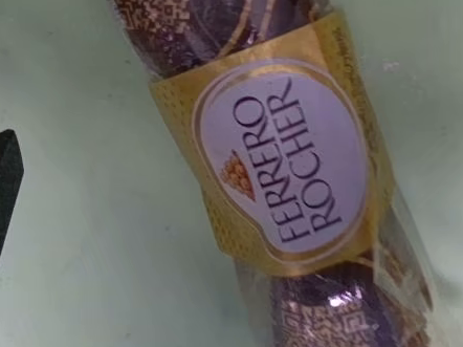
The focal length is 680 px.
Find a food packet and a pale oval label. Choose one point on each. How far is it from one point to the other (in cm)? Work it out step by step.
Food packet: at (230, 21), depth ≈ 11.7 cm
Pale oval label: at (278, 133), depth ≈ 12.0 cm
Difference in the image plane ≈ 2.1 cm
Depth difference = 12.0 − 11.7 = 0.3 cm
Straight-line distance = √(difference in the image plane² + depth difference²) = √(2.1² + 0.3²) = 2.1 cm
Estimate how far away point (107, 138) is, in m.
0.162
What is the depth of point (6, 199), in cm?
11.2
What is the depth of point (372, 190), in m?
0.128
